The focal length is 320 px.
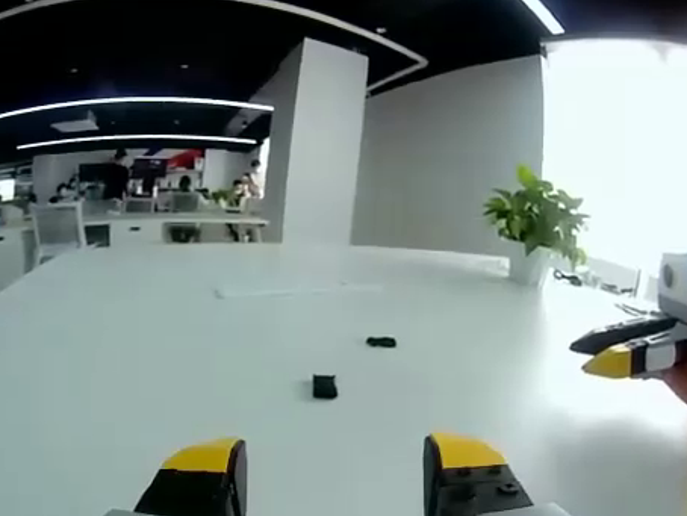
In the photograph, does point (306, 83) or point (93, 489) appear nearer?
point (93, 489)

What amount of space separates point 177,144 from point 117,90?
165.8 centimetres

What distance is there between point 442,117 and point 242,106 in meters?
2.99

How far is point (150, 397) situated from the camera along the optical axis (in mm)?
196

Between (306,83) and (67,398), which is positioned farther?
(306,83)

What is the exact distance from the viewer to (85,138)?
3.86 metres

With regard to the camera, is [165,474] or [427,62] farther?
[427,62]

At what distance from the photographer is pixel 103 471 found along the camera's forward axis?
11.3 centimetres

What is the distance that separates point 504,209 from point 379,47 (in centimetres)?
231.6

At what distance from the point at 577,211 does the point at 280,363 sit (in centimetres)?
95.3

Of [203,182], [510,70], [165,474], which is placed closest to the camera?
[165,474]

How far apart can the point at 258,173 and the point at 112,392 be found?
484.1 centimetres

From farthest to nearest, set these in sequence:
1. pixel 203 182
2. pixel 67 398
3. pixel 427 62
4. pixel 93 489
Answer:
1. pixel 203 182
2. pixel 427 62
3. pixel 67 398
4. pixel 93 489

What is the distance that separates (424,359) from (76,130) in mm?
6028

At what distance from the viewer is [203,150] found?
4.77m

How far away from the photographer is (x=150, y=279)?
1.636 ft

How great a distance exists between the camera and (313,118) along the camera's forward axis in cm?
245.0

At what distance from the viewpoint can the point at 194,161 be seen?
473.0 cm

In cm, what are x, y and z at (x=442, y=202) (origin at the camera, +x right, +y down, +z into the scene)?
(87.4, -50.2, 270.6)

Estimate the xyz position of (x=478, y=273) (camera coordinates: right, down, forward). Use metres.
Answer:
(0.412, 0.039, 0.912)

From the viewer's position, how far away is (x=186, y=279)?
527 millimetres

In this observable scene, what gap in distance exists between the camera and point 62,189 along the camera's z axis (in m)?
3.54

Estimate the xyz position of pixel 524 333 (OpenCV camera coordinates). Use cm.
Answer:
(28.4, 11.0, 43.1)
